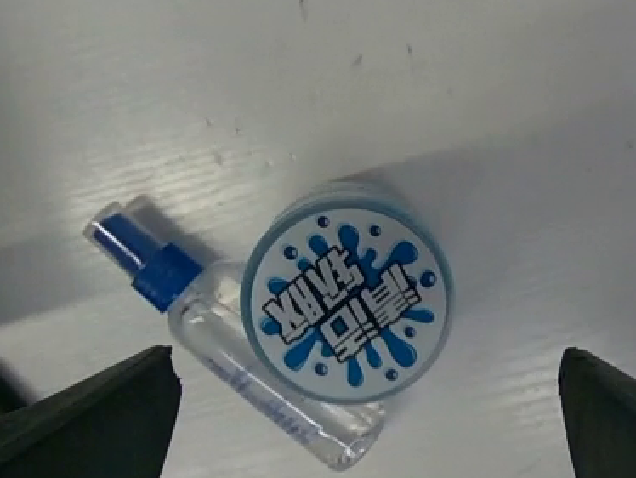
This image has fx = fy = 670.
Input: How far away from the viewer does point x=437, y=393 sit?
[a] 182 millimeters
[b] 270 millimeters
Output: b
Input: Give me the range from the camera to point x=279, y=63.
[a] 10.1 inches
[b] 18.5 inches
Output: a
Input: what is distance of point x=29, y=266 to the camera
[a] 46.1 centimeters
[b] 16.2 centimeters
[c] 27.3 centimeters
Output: c
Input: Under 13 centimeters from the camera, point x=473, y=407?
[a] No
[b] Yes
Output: a
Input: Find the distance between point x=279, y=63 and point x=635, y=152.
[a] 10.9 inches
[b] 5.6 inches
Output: b
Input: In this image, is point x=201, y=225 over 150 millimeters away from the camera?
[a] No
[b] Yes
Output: b
